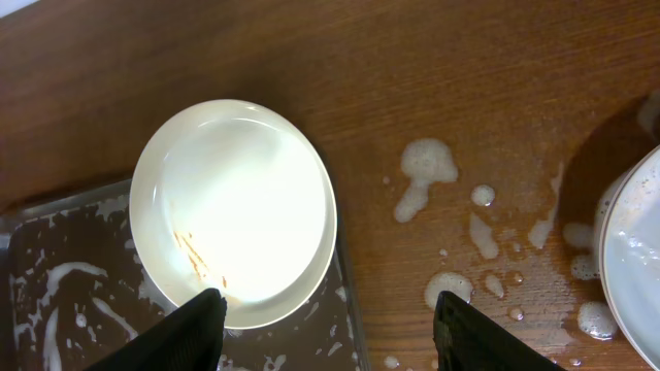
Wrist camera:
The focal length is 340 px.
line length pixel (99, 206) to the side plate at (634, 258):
46 cm
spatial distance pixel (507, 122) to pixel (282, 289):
22 cm
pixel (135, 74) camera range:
35 cm
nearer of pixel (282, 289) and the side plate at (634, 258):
the side plate at (634, 258)
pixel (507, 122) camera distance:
25 cm
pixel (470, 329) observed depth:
7 cm
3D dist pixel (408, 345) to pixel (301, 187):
15 cm
